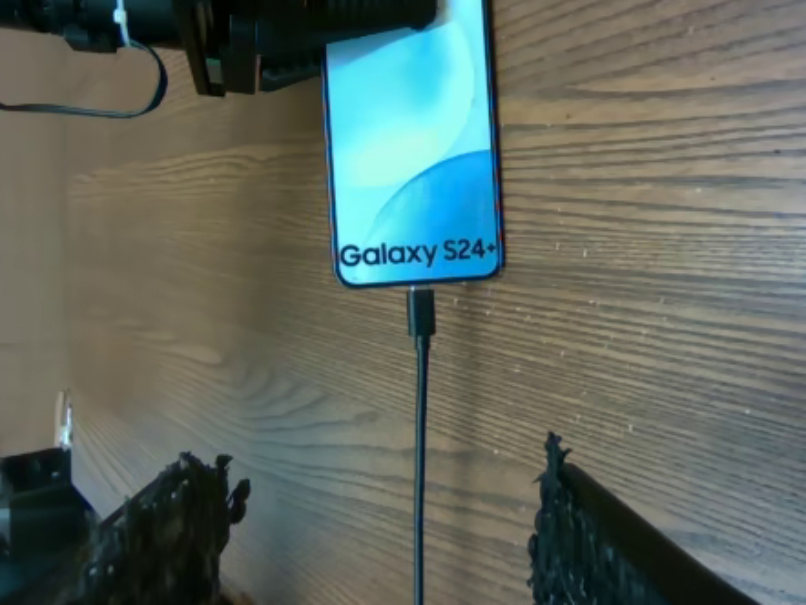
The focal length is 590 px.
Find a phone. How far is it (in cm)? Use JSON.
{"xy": [416, 219], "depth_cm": 27.6}
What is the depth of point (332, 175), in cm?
28.7
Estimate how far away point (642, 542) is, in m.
0.066
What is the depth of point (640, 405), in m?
0.223
